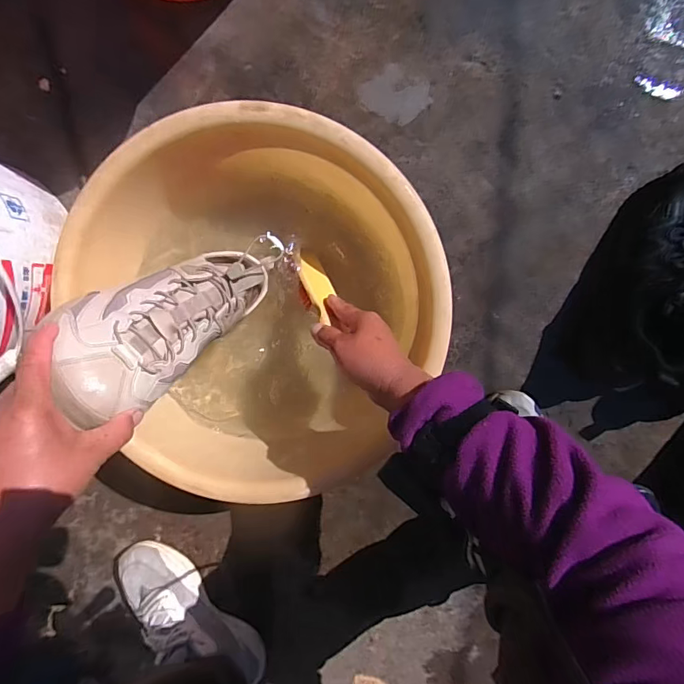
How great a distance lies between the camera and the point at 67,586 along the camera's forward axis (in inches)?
26.05

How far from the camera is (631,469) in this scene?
0.613 metres

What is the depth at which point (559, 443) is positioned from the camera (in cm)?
30.5

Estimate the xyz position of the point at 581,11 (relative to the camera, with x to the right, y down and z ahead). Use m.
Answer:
(0.297, -0.410, 0.561)

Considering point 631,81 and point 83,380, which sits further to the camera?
point 631,81

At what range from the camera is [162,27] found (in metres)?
0.648

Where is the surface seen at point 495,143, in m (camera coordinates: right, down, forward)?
(0.196, -0.254, 0.578)

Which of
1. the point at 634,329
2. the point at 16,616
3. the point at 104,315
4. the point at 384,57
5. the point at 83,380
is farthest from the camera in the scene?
the point at 384,57

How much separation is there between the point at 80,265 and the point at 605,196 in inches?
24.99

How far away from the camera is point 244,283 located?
0.463 meters

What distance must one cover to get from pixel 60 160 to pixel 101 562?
564 mm

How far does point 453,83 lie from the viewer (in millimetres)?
566

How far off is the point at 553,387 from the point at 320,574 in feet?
1.406

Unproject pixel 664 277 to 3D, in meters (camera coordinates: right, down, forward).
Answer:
(0.357, -0.072, 0.502)

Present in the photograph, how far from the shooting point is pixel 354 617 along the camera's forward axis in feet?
2.172

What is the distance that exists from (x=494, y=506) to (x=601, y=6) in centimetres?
62.4

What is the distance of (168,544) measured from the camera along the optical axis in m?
0.653

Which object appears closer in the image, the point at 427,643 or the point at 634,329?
the point at 634,329

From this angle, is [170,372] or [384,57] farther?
[384,57]

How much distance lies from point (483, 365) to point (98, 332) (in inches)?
18.01

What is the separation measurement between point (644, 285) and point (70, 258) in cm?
62.2

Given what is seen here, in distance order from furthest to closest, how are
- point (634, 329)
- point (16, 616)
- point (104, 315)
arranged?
1. point (634, 329)
2. point (104, 315)
3. point (16, 616)

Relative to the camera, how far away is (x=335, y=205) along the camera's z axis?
552 millimetres
